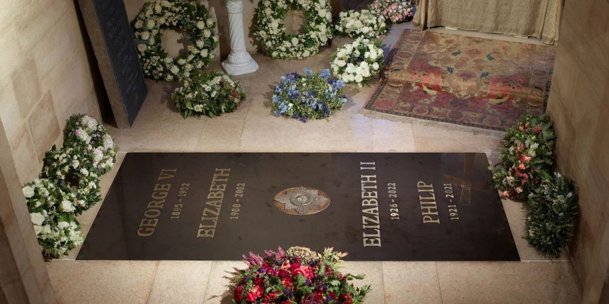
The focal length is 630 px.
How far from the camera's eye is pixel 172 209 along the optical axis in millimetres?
5371

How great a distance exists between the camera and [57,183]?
522cm

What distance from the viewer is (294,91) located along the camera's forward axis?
6695 mm

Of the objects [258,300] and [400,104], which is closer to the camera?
[258,300]

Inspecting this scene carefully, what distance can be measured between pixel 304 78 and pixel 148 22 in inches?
81.3

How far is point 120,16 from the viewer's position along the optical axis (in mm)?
6703

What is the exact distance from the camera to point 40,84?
5.36m

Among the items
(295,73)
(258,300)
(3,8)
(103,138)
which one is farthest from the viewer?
(295,73)

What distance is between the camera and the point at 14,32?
16.1ft

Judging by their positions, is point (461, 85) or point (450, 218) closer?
point (450, 218)

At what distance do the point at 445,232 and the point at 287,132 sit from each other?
6.92ft

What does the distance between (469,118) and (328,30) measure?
2.41 metres

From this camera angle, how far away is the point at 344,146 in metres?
6.19

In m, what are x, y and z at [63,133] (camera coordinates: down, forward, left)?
(-0.17, 5.80, 2.22)

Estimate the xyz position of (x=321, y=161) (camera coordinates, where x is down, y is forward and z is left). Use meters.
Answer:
(0.09, 5.95, -0.16)

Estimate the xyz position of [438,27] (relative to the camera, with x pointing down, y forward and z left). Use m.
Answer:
(-1.70, 8.57, -1.83)

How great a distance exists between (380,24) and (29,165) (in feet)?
16.1

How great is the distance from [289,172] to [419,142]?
1.37 m

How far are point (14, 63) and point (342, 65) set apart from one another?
3.59m

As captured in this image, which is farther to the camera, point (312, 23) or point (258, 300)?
point (312, 23)

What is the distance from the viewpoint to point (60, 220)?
4.85 m

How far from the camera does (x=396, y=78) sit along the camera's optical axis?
738 cm

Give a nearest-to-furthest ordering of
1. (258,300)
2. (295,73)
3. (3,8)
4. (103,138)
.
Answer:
1. (258,300)
2. (3,8)
3. (103,138)
4. (295,73)
